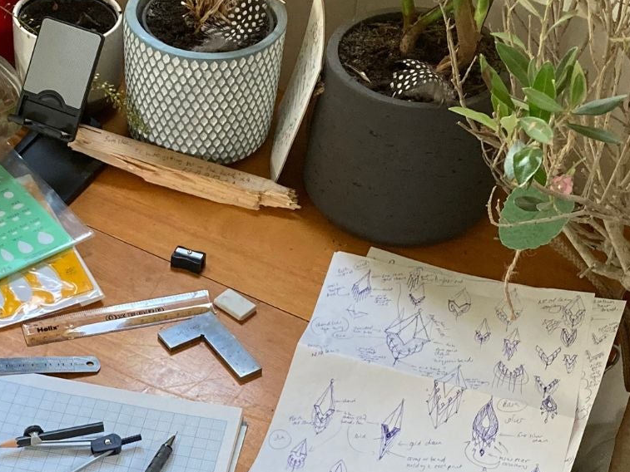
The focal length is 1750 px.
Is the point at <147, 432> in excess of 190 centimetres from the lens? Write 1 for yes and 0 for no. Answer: 0
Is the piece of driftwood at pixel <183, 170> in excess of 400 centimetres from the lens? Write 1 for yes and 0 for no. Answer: 0
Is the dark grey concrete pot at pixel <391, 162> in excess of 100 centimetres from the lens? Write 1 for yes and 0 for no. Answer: 1
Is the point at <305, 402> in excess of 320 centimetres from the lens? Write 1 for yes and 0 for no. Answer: 0
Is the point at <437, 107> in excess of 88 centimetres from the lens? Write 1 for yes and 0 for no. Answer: 1
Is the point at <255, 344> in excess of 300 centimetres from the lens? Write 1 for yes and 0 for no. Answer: 0
